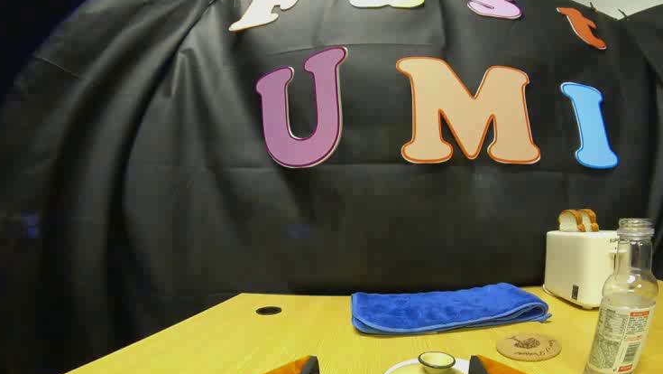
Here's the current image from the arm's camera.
camera-to-spot at column 598, row 363 distance: 126 mm
camera-to-spot at column 369, row 291 distance: 624 mm
camera-to-spot at column 622, row 159 distance: 492 mm
camera-to-spot at column 505, row 294 distance: 422 mm
camera-to-spot at column 349, row 214 distance: 645 mm
camera-to-spot at column 210, row 128 distance: 729 mm
viewer distance to the spot at column 207, row 147: 724 mm
est. distance the spot at column 505, row 294 to the spot at column 207, row 147: 796 mm
